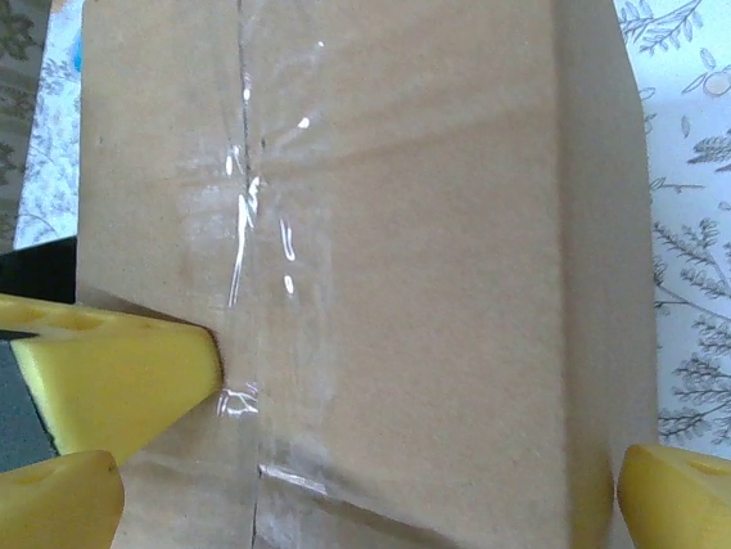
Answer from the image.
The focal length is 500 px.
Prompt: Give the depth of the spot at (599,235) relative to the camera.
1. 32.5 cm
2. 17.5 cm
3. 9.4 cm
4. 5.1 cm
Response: 3

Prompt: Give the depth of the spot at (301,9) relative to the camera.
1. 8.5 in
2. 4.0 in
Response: 2

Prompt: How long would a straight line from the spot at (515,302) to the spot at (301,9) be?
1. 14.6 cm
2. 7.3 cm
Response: 2

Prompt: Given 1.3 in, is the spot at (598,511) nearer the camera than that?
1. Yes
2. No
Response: 2

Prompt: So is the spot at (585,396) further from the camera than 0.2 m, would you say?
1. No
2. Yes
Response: 1

